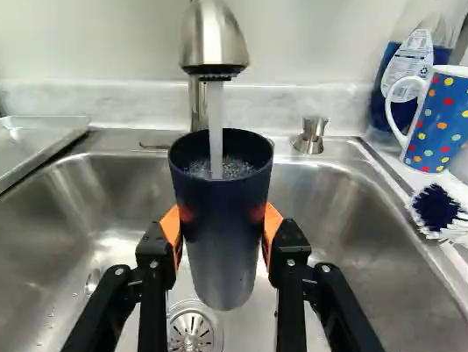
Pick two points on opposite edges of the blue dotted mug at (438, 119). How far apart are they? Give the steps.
Actual size ≈ 15.5 cm
Endpoints: (438, 65), (438, 172)
Apparent size = 172 - 65 = 107 px
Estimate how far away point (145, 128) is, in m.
0.471
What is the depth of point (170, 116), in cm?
46.3
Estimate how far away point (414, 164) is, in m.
0.328
